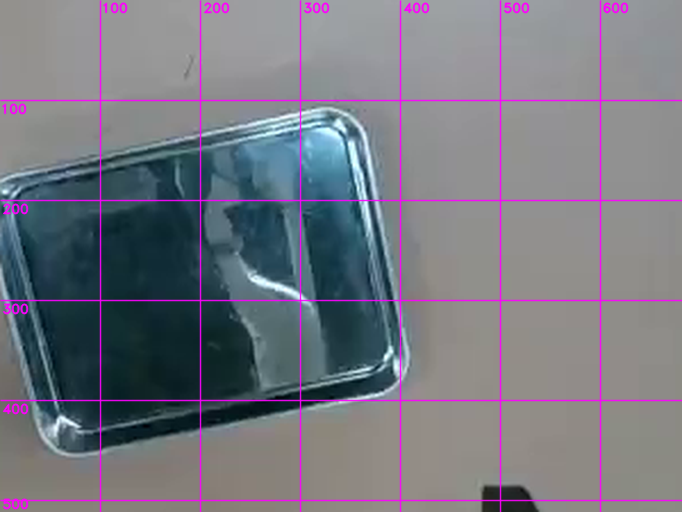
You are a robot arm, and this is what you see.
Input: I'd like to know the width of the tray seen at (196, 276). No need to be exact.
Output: Around 267 mm
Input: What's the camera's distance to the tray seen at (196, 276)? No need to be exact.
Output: Around 611 mm
